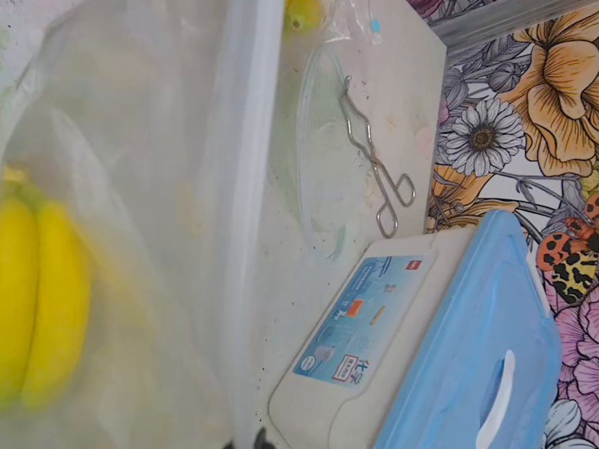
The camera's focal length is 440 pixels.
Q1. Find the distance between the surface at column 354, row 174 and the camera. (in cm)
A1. 62.0

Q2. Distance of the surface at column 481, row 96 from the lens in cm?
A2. 80.3

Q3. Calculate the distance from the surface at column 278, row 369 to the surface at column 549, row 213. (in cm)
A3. 45.7

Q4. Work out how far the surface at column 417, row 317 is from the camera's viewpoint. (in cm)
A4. 46.2

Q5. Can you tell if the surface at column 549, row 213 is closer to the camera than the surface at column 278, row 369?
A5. Nope

